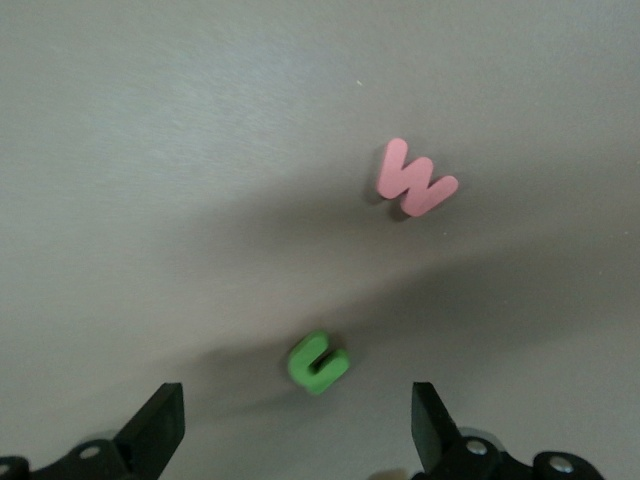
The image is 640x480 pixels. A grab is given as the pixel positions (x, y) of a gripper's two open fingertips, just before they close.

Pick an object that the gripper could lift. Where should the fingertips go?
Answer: [[379, 225], [439, 137]]

